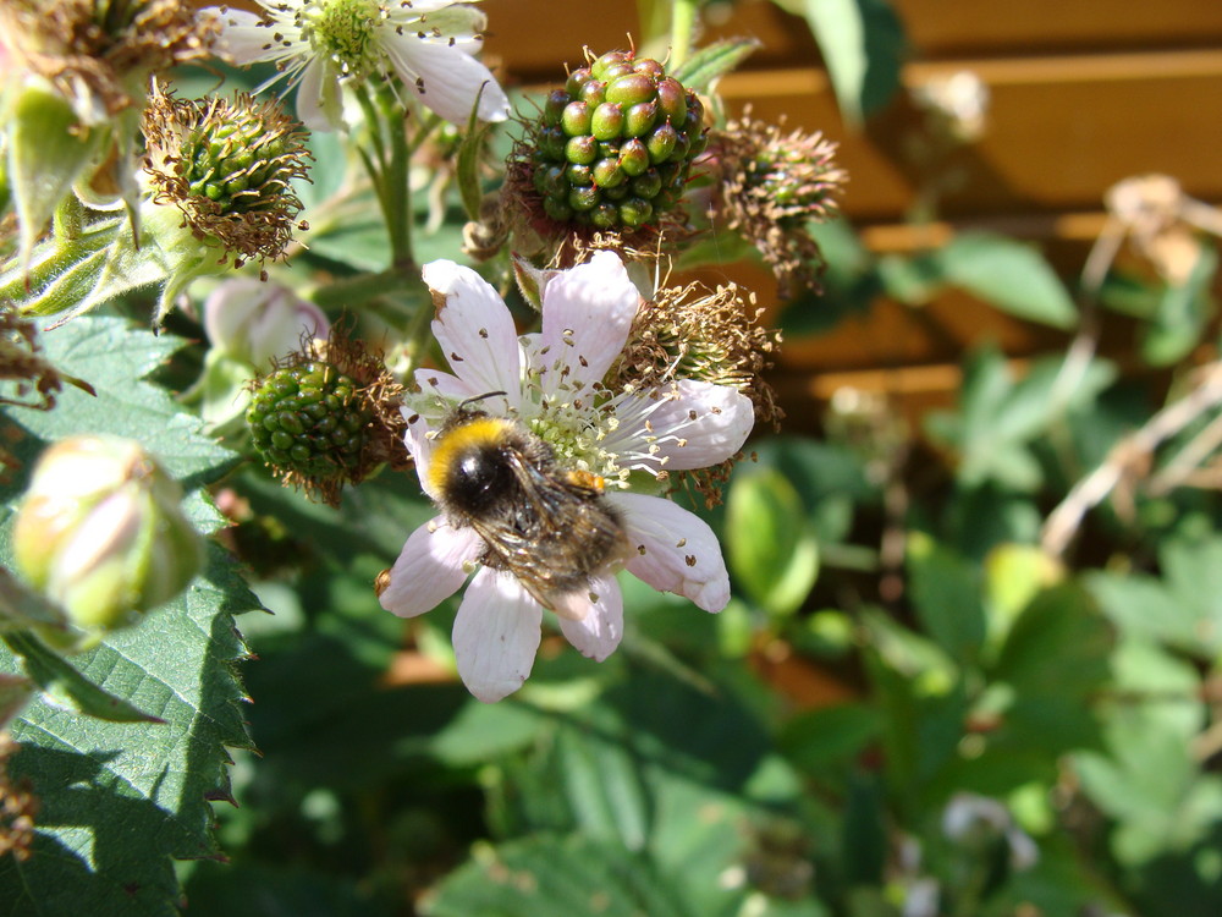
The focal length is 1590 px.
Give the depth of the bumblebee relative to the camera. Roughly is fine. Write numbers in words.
Eleven centimetres.

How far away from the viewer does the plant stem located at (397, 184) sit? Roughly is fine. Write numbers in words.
Twelve centimetres.

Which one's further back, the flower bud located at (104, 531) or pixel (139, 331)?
Pixel (139, 331).

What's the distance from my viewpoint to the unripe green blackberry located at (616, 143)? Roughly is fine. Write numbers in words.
Eleven centimetres.

